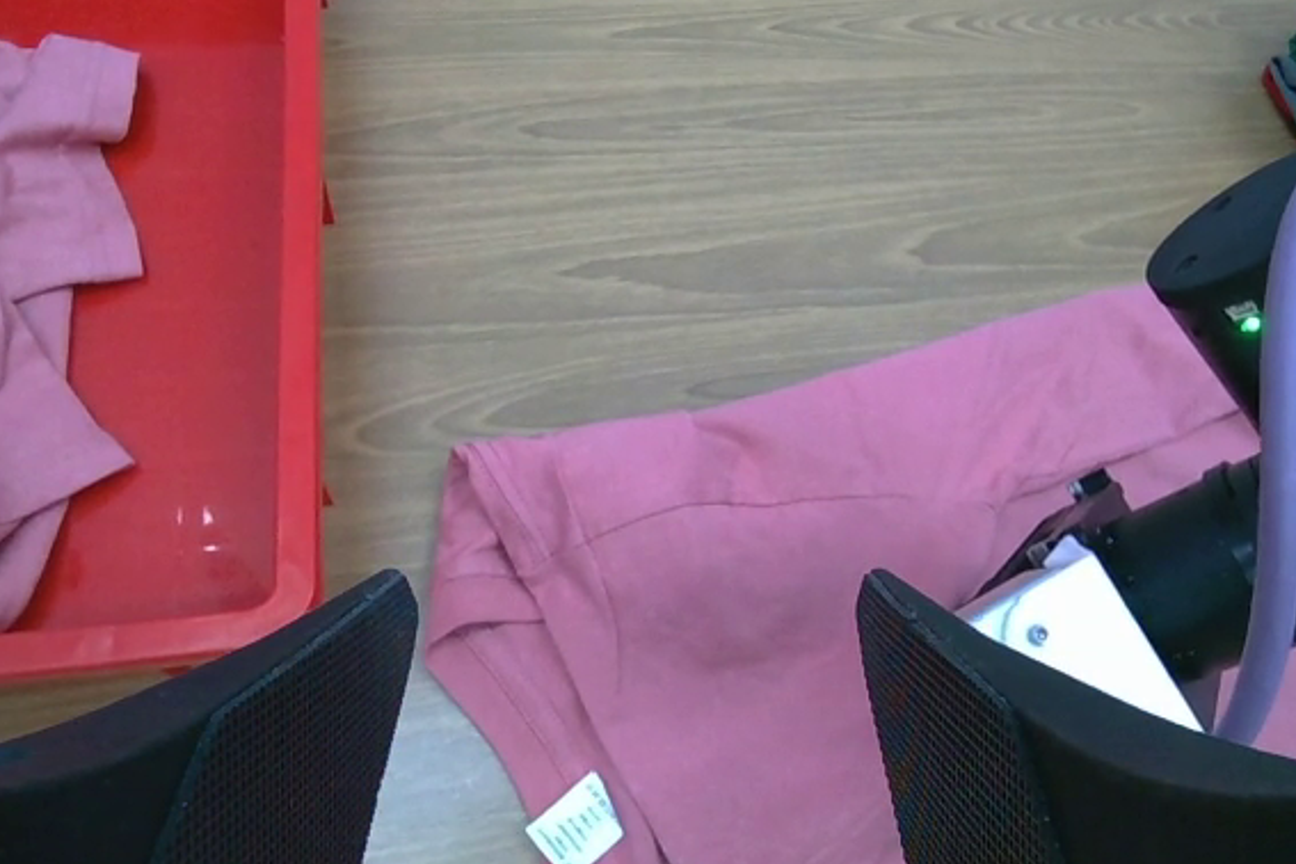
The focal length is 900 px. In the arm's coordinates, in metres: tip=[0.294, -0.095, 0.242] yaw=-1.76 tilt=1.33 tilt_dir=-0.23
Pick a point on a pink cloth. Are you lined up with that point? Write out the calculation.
Pink cloth: at (30, 211)
Spot straight below the gripper: (564, 775)
Error right in the picture: about -0.246 m
Error up in the picture: about 0.229 m
Picture right, in the arm's axes = (cos(yaw), sin(yaw)) = (cos(-1.76), sin(-1.76)) = (-0.188, -0.982)
Picture up, in the arm's axes = (-sin(yaw), cos(yaw)) = (0.982, -0.188)
Move = error right * picture right + error up * picture up = -0.246 * (-0.188, -0.982) + 0.229 * (0.982, -0.188) = (0.271, 0.199) m
New position = tip + move = (0.294, -0.095) + (0.271, 0.199) = (0.565, 0.104) m
Length of the move = sqrt(0.271^2 + 0.199^2) = 0.336 m
Lined up (within 0.02 m)? 0.336 >= 0.02, so no
